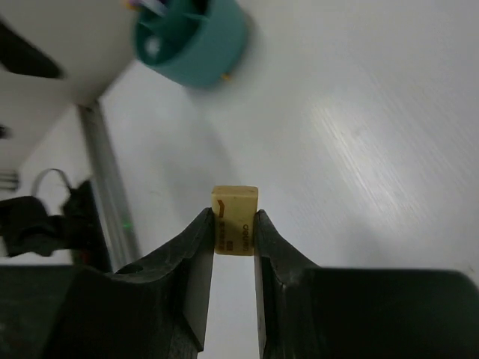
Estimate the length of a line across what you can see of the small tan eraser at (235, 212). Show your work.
Actual span ≈ 3.4 cm
Endpoints: (235, 186), (235, 254)
Span in pixels = 254 - 186 = 68 px
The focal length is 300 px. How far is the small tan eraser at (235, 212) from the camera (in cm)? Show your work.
Distance from the camera = focal length × actual span / span in pixels = 300 × 3.4 / 68 = 15.0 cm
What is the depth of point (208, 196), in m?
0.425
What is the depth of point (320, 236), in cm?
33.4
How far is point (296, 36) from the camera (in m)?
0.389
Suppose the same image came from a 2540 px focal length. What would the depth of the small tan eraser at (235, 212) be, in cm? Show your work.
Distance from the camera = focal length × actual span / span in pixels = 2540 × 3.4 / 68 = 127.0 cm
